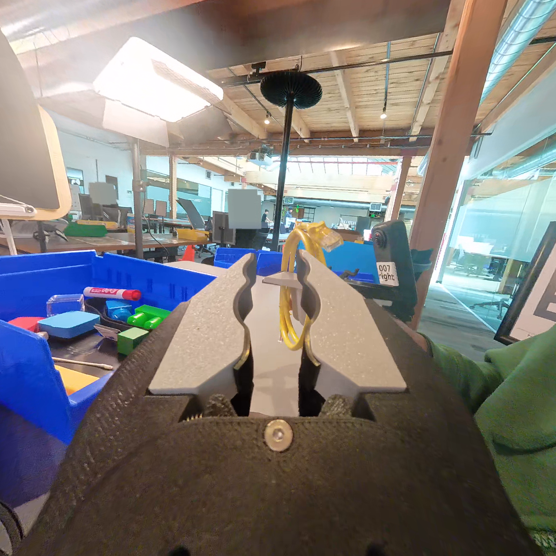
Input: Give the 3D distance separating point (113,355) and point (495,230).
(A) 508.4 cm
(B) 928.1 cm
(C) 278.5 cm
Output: (A)
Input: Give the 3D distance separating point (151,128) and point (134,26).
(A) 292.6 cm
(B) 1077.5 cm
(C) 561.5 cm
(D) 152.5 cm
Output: (A)
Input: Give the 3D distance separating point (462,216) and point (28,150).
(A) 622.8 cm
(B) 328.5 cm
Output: (A)
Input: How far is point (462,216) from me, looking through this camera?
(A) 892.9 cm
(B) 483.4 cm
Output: (B)
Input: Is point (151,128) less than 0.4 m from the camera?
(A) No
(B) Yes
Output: (A)
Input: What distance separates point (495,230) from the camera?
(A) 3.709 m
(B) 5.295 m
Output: (A)
